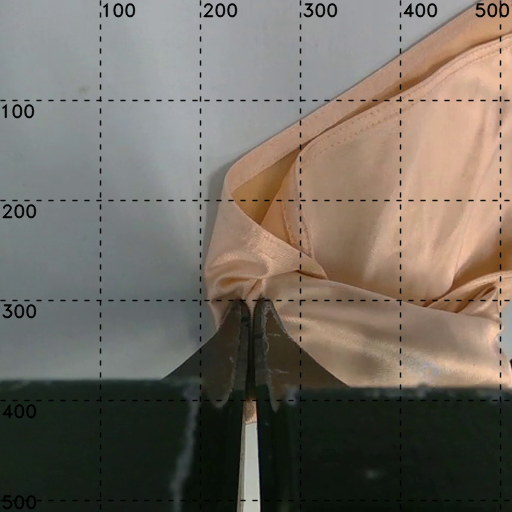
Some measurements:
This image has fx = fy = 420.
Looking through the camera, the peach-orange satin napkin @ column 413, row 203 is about 19.7 centimetres away.
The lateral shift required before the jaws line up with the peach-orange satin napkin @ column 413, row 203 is 7.8 centimetres right.
